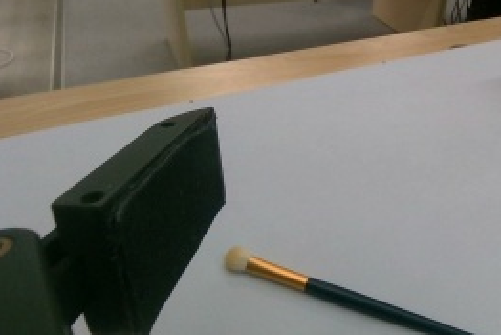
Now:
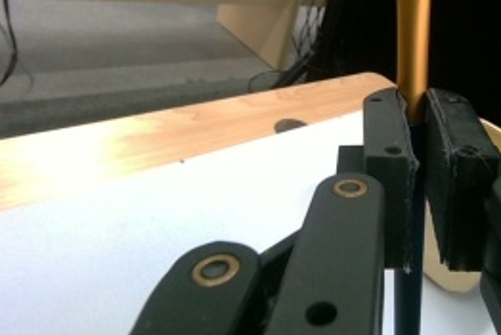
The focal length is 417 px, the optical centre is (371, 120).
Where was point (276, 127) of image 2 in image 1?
[450, 49]
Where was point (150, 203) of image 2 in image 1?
[367, 84]
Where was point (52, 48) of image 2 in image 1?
[250, 49]
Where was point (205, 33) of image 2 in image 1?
[364, 26]
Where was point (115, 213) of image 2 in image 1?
[345, 88]
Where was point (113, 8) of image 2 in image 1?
[290, 14]
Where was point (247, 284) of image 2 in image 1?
on the gripper
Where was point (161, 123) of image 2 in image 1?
[360, 47]
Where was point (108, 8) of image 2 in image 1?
[286, 14]
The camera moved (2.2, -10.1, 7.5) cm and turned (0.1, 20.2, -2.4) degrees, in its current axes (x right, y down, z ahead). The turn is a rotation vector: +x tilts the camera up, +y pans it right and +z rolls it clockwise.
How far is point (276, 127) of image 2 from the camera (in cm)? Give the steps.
Match in image 1: (450, 49)
Lens distortion: small
With the camera's turn undone = (450, 49) rotated by (-0.1, -20.2, 2.4) degrees = (304, 50)
Shift in y = 50 - 127 = -77 px
Pixels from centre = 50 - 120 = -70 px
Depth = (focal length * move down - pixels from centre * move ahead) / shift = (417 * (-10.1) - (-70) * 7.5) / (-77) = (-4211.7 - (-525)) / (-77) = -3686.7 / (-77) = 47.9 cm
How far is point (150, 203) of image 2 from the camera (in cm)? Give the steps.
Match in image 1: (367, 84)
Lens distortion: small
With the camera's turn undone = (367, 84) rotated by (-0.1, -20.2, 2.4) degrees = (215, 79)
Shift in y = 79 - 203 = -124 px
Pixels from centre = 79 - 120 = -41 px
Depth = (focal length * move down - pixels from centre * move ahead) / shift = (417 * (-10.1) - (-41) * 7.5) / (-124) = (-4211.7 - (-307.5)) / (-124) = -3904.2 / (-124) = 31.5 cm
